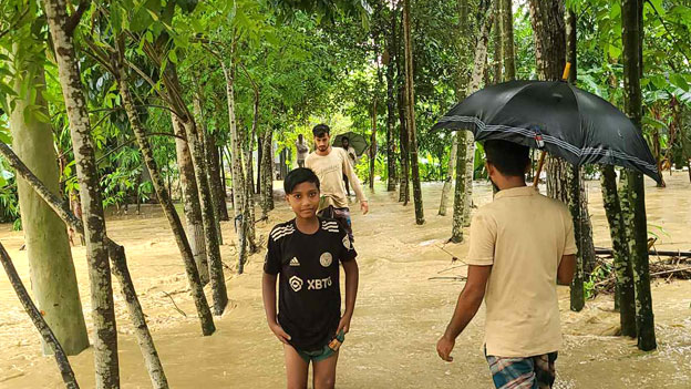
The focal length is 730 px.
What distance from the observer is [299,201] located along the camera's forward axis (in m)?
4.23

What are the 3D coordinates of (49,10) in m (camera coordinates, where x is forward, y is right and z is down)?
(2.40, -0.97, -0.60)

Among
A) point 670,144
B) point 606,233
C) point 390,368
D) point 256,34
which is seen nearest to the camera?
point 390,368

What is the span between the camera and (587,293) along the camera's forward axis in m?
6.49

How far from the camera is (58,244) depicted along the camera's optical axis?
5491 mm

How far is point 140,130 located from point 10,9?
6.87 ft

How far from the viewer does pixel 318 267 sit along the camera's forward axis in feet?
14.0

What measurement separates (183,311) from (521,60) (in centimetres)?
1377

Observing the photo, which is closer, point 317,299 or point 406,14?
point 317,299

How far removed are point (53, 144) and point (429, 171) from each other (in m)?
25.7

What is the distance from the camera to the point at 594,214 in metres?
13.5

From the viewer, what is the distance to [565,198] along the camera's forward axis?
19.6 ft

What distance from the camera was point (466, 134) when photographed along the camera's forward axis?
1067 cm

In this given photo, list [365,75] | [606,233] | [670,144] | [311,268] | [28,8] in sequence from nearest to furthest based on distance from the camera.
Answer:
1. [28,8]
2. [311,268]
3. [606,233]
4. [670,144]
5. [365,75]

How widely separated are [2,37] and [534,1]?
432cm

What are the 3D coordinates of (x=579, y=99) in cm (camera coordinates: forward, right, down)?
(364, 116, -47)

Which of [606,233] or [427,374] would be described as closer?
[427,374]

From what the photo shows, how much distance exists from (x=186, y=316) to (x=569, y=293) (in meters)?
3.75

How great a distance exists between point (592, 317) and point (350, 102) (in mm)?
22406

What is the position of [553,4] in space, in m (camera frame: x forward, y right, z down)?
(5.91, 1.66, -1.51)

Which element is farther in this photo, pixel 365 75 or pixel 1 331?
pixel 365 75

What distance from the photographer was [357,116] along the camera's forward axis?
1072 inches

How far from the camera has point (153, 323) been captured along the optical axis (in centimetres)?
721
